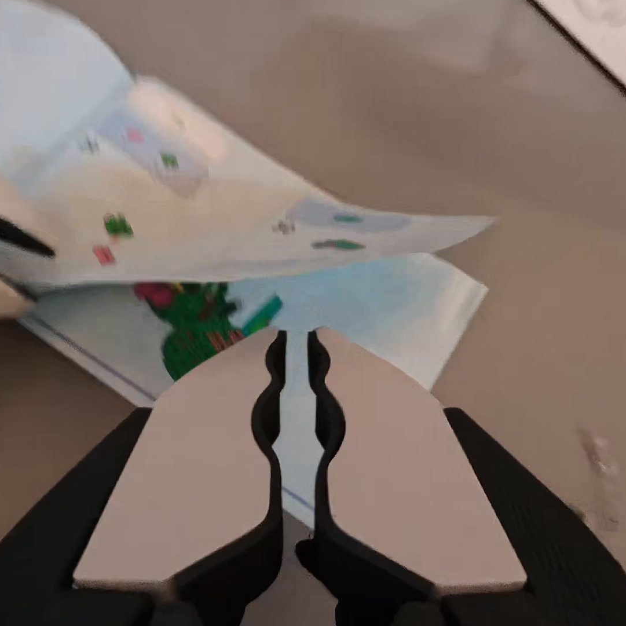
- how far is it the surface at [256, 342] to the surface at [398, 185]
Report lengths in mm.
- It's about 141 mm.
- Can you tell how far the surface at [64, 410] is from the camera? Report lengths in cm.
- 17.6 cm.
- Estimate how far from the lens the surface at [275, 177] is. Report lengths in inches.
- Estimated at 8.9 in.
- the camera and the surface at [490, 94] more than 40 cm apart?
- No.
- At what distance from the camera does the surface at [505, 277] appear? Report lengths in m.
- Roughly 0.213 m from the viewpoint.
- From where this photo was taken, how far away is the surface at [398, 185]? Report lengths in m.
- 0.229 m.
